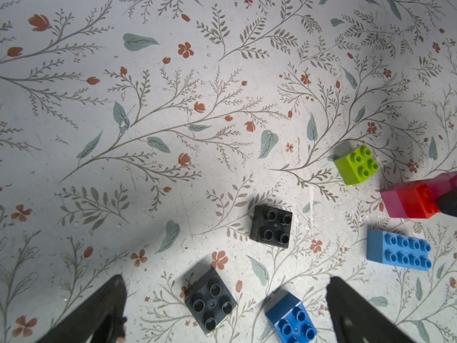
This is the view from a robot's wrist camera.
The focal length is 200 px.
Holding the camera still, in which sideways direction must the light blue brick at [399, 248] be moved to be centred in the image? Left.
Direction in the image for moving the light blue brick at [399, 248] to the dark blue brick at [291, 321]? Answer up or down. Down.
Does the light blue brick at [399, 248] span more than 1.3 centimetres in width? Yes.
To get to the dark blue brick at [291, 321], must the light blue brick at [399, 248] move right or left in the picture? Left.
